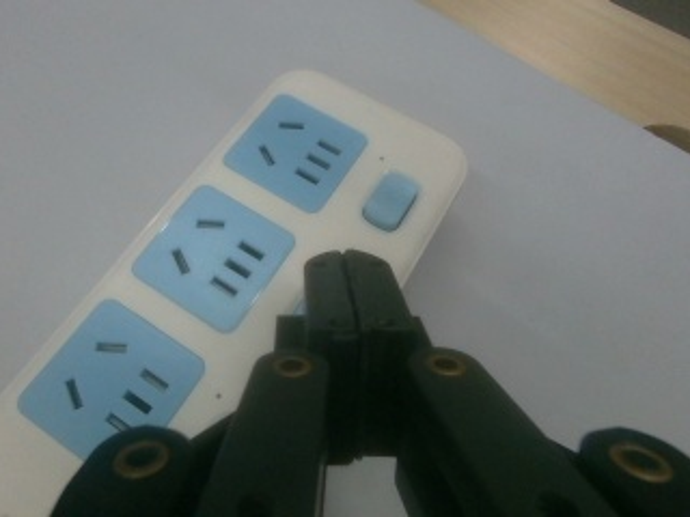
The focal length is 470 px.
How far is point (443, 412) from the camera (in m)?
0.061
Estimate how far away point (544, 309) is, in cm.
16.2
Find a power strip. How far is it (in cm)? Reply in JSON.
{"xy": [328, 175], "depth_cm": 14.5}
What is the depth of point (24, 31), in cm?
20.2
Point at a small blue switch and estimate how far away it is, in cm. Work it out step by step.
Position in the image: (389, 203)
Endpoints: (374, 190), (407, 210)
Span in pixels = √((407 − 374)² + (210 − 190)²) = 39 px
Real span ≈ 1.2 cm
Distance = focal length × real span ÷ span in pixels = 470 × 1.2 ÷ 39 = 14.5 cm
